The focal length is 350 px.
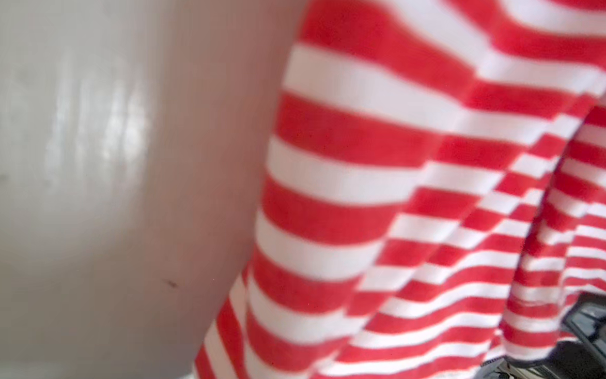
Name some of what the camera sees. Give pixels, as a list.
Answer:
- cloth (401, 183)

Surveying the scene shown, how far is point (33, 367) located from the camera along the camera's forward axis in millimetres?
59

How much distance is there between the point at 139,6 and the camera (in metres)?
0.041

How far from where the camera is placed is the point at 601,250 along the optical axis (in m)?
0.183

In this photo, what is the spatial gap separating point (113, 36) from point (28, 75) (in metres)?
0.011

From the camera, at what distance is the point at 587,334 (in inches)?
8.42

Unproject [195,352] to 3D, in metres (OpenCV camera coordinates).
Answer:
(-0.030, 0.043, 0.090)

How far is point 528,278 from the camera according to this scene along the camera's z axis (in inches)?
5.36

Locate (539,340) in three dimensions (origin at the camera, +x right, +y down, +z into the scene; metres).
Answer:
(0.081, 0.051, 0.140)

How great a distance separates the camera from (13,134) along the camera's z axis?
3.9cm

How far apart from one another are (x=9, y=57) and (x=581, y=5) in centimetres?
8.3

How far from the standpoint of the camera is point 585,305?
0.204m

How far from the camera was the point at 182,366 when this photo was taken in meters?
0.091
